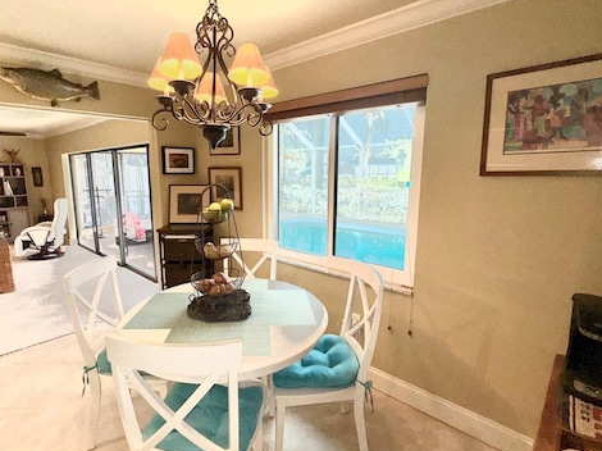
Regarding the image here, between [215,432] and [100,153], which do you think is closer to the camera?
[215,432]

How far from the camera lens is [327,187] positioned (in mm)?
2385

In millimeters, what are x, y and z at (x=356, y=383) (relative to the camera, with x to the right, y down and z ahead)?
(255, 757, 1526)

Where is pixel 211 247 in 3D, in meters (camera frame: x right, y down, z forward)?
(-0.46, 0.11, 1.53)

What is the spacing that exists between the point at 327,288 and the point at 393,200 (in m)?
0.81

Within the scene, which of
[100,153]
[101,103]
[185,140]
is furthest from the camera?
[100,153]

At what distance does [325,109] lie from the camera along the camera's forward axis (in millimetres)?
2180

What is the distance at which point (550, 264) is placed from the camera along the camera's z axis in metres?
1.54

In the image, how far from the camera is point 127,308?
10.7 ft

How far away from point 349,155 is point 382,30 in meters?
0.78

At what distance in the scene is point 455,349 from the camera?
185 centimetres

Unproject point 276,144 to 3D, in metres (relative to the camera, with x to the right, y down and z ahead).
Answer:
(-0.23, -0.69, 2.62)

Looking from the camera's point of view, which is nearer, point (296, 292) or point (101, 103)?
point (296, 292)

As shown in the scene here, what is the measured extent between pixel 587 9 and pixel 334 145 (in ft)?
4.39

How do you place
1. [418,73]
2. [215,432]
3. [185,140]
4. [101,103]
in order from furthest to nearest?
1. [185,140]
2. [101,103]
3. [418,73]
4. [215,432]

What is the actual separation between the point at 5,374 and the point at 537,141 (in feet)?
11.8

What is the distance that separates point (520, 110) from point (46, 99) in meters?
3.14

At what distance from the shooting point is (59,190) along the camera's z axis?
252 inches

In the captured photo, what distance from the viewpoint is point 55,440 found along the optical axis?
1.61 m

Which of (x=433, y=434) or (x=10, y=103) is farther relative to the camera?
(x=10, y=103)

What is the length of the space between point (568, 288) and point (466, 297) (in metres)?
0.42

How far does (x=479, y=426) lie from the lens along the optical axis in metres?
1.80

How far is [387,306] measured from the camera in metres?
2.09
